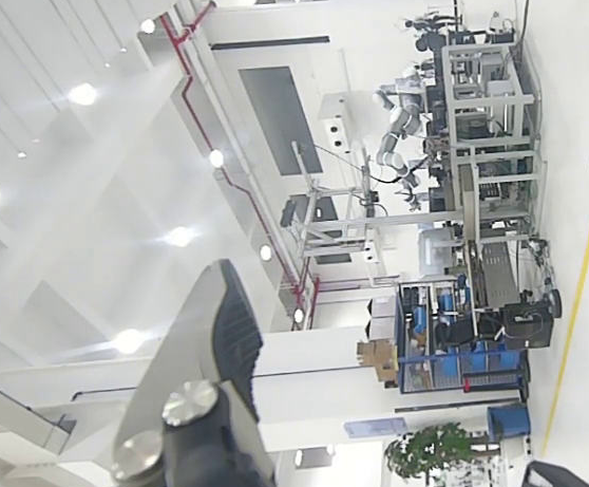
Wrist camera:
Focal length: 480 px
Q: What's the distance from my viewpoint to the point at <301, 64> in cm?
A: Approx. 967 centimetres.
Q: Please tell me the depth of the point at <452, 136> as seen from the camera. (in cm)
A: Approx. 402 centimetres.
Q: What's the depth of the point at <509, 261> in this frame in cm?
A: Approx. 464 centimetres.
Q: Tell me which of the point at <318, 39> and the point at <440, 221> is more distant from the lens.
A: The point at <318, 39>.
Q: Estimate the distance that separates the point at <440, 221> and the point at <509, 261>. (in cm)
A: Approx. 86 centimetres.
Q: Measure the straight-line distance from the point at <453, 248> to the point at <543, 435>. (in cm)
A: Approx. 234 centimetres.
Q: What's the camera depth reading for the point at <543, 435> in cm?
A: Approx. 468 centimetres.
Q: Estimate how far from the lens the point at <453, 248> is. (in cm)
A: Approx. 486 centimetres.
